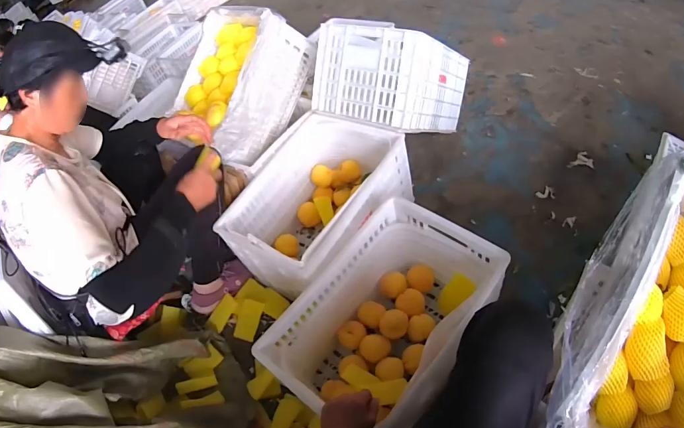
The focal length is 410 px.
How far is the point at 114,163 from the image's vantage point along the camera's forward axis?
1.547 meters

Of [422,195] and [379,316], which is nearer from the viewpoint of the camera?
[379,316]

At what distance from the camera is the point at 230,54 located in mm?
1107

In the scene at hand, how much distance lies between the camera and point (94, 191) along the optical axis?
2.341 feet

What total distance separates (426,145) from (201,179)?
2.596 ft

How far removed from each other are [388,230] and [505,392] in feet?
1.719

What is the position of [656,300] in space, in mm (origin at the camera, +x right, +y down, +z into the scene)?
(511, 129, 500)

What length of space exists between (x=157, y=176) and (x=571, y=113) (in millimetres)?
1328

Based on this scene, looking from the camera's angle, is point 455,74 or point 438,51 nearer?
point 438,51

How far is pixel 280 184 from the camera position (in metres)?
1.093

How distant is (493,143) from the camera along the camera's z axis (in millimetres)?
1223

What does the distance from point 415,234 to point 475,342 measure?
43.7 cm

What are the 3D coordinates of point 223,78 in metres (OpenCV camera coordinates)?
(-0.334, -0.395, 1.099)

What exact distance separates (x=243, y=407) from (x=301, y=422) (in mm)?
140

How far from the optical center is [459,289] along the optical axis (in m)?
0.885

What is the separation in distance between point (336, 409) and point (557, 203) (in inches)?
32.11

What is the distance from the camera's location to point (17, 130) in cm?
59.2

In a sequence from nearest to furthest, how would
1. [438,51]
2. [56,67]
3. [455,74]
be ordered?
[56,67] < [438,51] < [455,74]

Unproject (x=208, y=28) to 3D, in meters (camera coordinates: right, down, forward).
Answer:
(-0.400, -0.585, 1.131)

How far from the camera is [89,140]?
0.869m

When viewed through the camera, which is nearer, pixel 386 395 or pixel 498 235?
pixel 386 395

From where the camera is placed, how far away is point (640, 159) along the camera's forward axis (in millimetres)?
984

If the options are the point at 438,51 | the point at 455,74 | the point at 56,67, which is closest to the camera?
the point at 56,67
